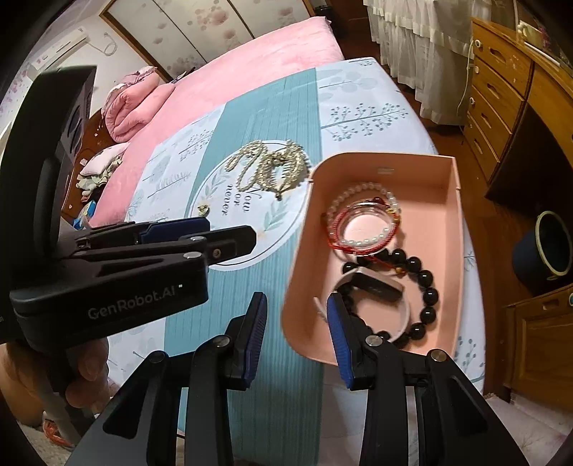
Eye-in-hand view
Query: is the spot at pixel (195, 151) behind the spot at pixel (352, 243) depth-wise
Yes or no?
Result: yes
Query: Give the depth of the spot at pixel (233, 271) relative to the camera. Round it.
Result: 10 inches
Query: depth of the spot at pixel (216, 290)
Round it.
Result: 10 inches
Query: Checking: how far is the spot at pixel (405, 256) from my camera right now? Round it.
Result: 7 inches
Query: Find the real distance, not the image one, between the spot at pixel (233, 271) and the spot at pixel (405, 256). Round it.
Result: 7 inches
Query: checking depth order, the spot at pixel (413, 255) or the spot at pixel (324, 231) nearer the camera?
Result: the spot at pixel (413, 255)
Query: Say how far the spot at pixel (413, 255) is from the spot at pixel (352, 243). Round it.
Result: 2 inches
